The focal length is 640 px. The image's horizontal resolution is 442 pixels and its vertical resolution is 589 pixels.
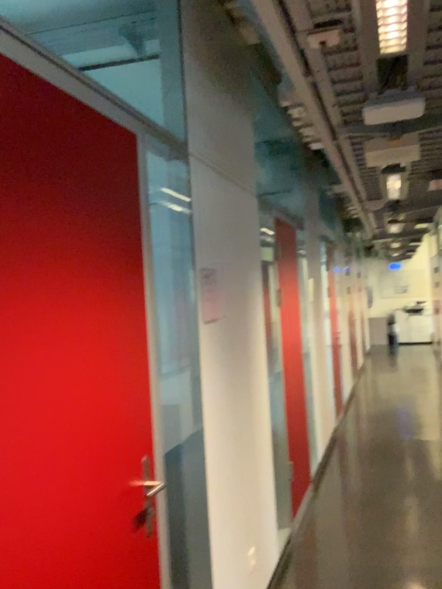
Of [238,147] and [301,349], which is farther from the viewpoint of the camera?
[301,349]

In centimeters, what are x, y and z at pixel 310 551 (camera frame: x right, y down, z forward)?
(54, 156, 393)

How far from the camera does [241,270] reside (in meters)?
3.24

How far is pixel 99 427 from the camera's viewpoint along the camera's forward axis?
162 centimetres

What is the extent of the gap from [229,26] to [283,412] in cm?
249

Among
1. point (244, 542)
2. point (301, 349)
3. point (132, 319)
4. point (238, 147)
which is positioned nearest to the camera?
point (132, 319)

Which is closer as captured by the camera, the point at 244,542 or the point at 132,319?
the point at 132,319

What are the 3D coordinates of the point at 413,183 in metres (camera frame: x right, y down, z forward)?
(1.25, -0.72, 4.20)

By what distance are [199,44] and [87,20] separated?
0.74 m

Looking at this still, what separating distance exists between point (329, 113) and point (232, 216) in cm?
70

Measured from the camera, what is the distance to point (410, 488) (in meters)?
4.96

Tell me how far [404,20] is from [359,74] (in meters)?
0.64

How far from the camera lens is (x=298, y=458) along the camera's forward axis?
4670 mm

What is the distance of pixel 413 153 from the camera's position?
11.1ft

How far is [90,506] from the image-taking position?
5.11 ft

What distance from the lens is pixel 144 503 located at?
186 centimetres

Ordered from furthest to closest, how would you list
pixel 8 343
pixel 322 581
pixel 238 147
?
pixel 322 581 → pixel 238 147 → pixel 8 343

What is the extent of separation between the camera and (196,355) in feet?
8.06

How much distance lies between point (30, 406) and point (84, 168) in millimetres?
632

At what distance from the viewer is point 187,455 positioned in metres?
2.37

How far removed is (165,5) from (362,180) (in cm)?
197

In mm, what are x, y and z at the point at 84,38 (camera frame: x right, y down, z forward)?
(-689, -1292, 3223)

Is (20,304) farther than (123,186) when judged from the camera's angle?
No
